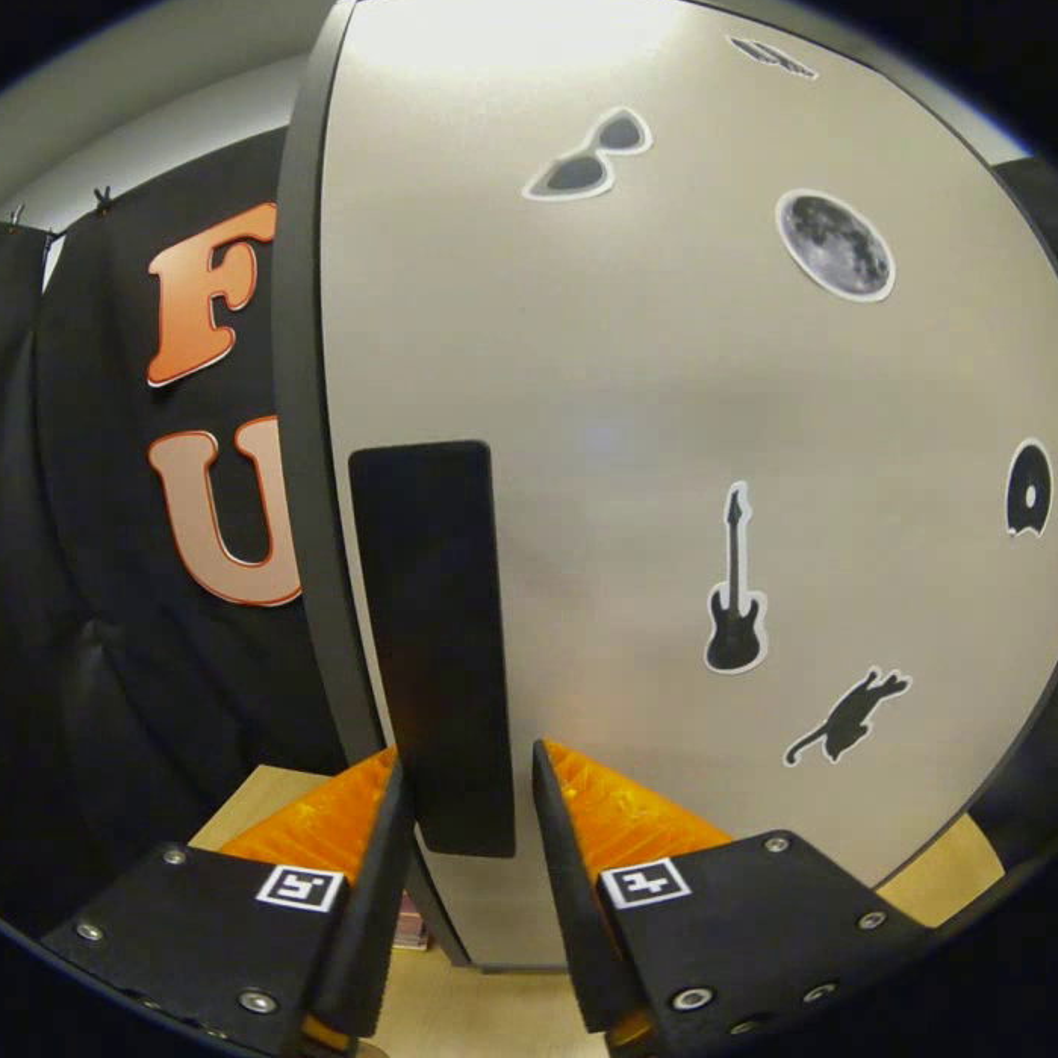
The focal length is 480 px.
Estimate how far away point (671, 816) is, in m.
0.086
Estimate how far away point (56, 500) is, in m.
0.470
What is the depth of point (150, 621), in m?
0.556
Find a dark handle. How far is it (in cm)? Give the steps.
Pixel: (433, 636)
Endpoints: (377, 656), (503, 647)
Size in pixels = √((503 − 377)² + (656 − 647)²) = 126 px
True size ≈ 3.1 cm
Depth = focal length × true size / size in pixels = 480 × 3.1 / 126 = 11.8 cm
